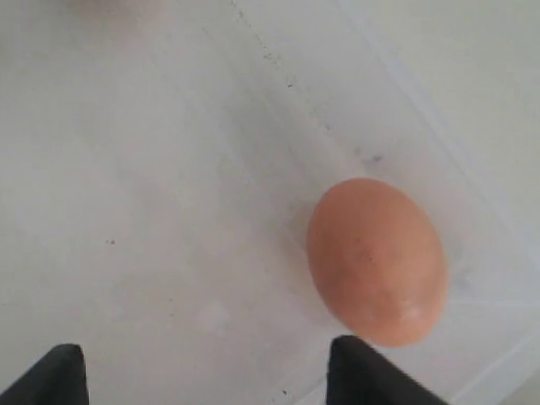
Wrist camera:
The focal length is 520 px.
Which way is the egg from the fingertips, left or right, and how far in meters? 0.055 right
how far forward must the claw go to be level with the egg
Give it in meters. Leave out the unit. 0.050
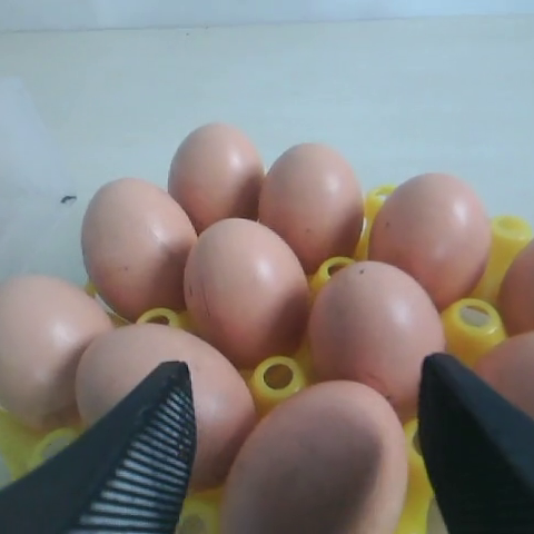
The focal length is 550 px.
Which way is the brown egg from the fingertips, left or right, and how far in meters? 0.003 right
